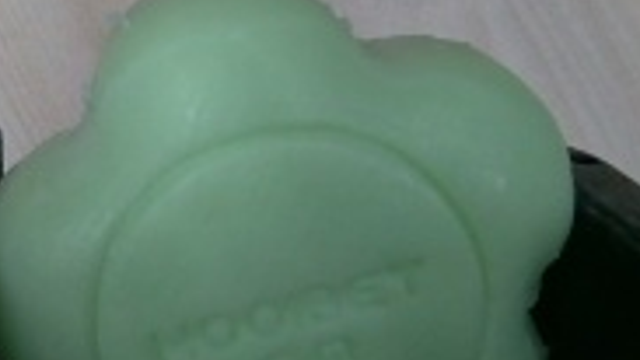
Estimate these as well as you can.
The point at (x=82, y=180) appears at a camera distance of 67mm.
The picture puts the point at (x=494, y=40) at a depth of 183mm.
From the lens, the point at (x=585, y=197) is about 85mm away.
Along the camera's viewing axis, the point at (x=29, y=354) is 70mm out.
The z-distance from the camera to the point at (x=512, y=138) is 75mm.
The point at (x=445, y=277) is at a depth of 73mm.
